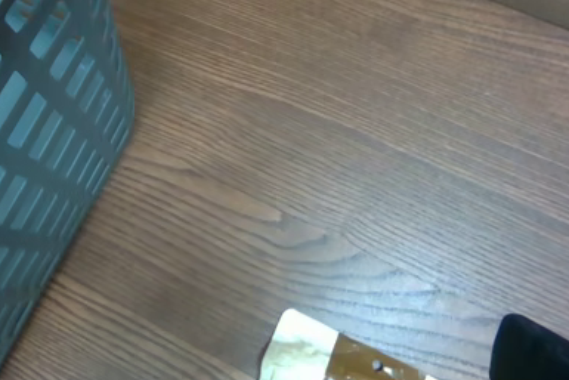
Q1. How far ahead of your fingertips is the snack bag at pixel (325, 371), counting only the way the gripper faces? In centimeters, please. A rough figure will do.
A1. 18 cm

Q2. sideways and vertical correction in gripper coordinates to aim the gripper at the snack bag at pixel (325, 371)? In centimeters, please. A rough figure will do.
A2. right by 7 cm, then down by 21 cm

